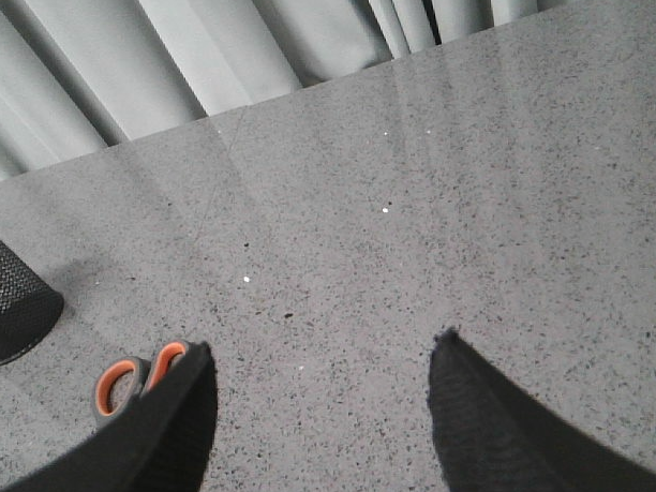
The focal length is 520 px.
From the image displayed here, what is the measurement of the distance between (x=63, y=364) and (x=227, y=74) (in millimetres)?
371

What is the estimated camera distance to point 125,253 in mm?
503

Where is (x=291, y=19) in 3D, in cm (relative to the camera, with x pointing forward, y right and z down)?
(61.2, -4.3, -26.5)

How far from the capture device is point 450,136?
0.449 m

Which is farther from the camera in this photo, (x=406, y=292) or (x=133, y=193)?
(x=133, y=193)

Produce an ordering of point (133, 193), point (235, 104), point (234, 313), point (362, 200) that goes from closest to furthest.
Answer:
1. point (234, 313)
2. point (362, 200)
3. point (133, 193)
4. point (235, 104)

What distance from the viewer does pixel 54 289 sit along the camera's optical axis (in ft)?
1.609

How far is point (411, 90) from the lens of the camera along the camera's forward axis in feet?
1.735

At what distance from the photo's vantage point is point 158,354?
1.225ft

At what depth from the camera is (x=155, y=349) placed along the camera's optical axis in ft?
1.280

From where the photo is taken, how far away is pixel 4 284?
1.445 ft

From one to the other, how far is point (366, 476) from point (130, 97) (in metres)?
0.560

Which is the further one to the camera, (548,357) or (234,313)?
(234,313)

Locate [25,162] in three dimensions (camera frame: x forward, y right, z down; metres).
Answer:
(0.773, -0.444, -0.123)

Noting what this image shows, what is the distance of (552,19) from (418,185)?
26.0 cm

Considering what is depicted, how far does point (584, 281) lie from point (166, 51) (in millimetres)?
557

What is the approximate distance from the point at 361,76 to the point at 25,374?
43.8cm

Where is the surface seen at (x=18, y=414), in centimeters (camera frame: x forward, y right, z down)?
(39.4, -22.9, 12.4)

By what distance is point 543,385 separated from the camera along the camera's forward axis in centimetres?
26.7

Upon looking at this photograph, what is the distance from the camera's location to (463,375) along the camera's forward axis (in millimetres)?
93

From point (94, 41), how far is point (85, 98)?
10.4 cm

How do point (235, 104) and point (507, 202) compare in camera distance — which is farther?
point (235, 104)

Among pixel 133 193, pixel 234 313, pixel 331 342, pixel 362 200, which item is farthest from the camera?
pixel 133 193
